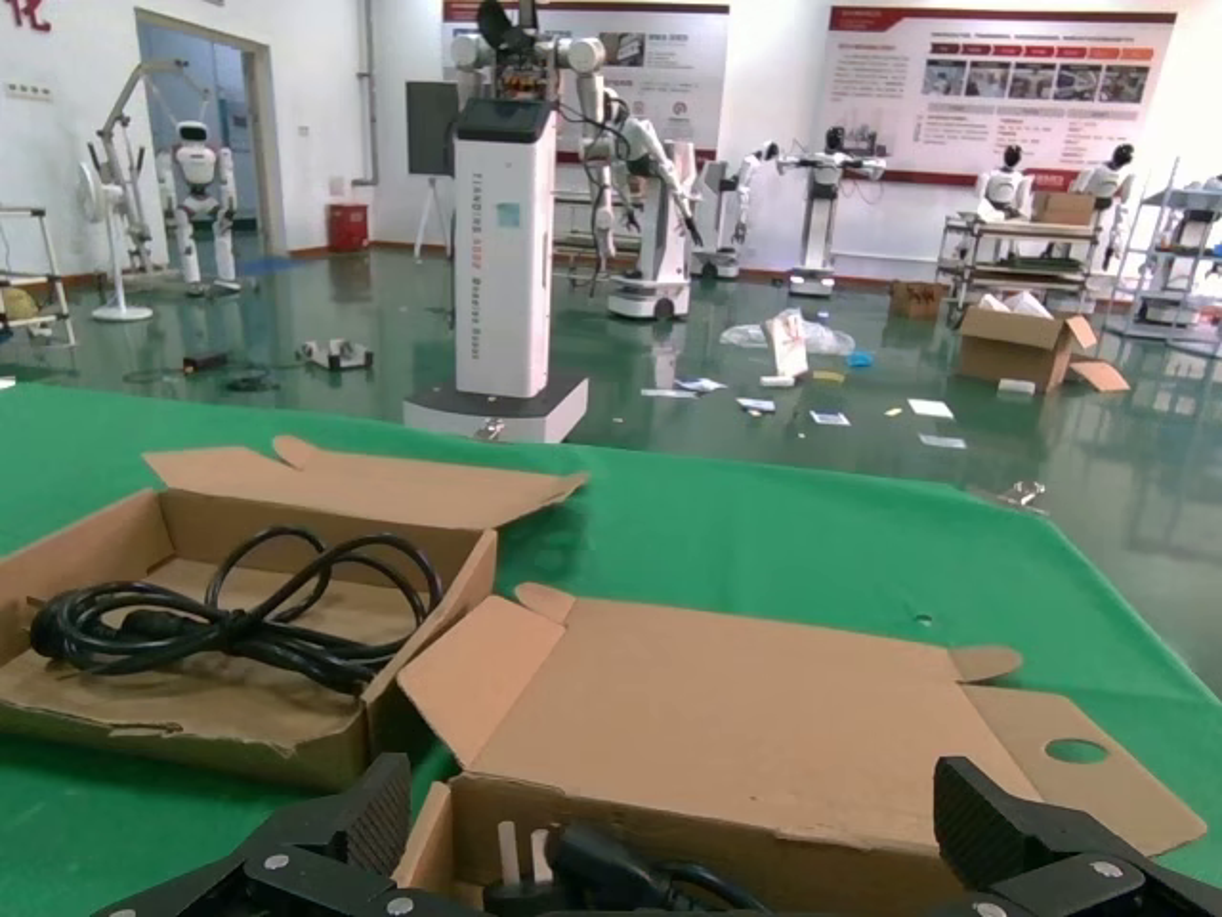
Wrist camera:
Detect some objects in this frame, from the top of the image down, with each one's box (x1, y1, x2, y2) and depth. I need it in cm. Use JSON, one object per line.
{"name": "white mobile robot", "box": [405, 0, 605, 443], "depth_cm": 262.2}
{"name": "wall poster", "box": [441, 0, 729, 157], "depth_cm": 639.2}
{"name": "wall poster", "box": [819, 6, 1176, 187], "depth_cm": 610.7}
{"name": "white humanoid robot", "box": [584, 90, 701, 319], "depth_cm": 539.1}
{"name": "white humanoid robot", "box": [157, 120, 241, 296], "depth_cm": 512.5}
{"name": "white humanoid robot", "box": [777, 126, 886, 298], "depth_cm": 662.0}
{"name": "white humanoid robot", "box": [695, 141, 779, 279], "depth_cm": 675.2}
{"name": "white humanoid robot", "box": [1069, 143, 1134, 273], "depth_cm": 558.4}
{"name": "white mobile robot", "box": [976, 145, 1033, 220], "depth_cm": 590.6}
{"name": "white standing fan", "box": [76, 162, 153, 323], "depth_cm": 476.8}
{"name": "red bin", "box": [327, 204, 369, 252], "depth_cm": 667.7}
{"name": "open cardboard box", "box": [959, 308, 1128, 394], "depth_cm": 422.7}
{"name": "clear plastic bag", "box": [720, 321, 855, 355], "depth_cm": 503.9}
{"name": "open cardboard box", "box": [0, 437, 584, 789], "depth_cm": 38.4}
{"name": "black power cable", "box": [31, 527, 443, 695], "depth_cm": 41.2}
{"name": "open cardboard box", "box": [395, 586, 1205, 915], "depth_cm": 32.4}

